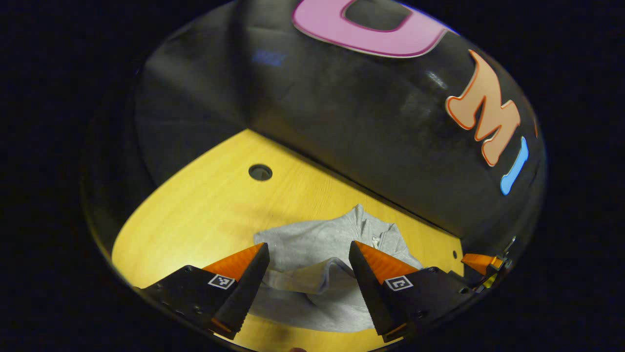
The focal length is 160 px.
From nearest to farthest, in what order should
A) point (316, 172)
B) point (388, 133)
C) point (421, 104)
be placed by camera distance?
point (421, 104)
point (388, 133)
point (316, 172)

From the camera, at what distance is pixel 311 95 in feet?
0.831

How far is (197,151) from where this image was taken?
35.2cm

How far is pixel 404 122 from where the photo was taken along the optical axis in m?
0.252

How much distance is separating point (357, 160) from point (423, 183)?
0.188m

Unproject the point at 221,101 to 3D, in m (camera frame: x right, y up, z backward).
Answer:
(-0.207, 0.199, -0.270)

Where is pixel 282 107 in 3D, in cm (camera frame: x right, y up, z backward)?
(-6.1, 16.3, -28.2)

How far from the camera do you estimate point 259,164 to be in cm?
34.5

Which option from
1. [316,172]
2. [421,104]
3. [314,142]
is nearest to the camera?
[421,104]

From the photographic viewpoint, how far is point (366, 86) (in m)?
0.219

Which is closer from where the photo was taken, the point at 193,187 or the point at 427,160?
the point at 193,187

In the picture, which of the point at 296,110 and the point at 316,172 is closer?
the point at 296,110

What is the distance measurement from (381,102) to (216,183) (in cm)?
35.6

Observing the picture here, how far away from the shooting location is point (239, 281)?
0.069 meters

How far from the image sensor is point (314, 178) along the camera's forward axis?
15.10 inches

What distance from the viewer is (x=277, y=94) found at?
10.20 inches

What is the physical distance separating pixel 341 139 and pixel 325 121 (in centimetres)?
5.5

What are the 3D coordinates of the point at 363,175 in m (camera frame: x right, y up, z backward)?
(0.125, 0.008, -0.370)

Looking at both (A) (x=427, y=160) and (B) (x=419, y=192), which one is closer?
(A) (x=427, y=160)

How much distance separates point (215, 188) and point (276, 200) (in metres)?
0.124

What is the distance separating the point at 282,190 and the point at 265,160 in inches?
4.07

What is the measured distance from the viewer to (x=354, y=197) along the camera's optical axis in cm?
39.0

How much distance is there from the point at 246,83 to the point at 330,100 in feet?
0.579
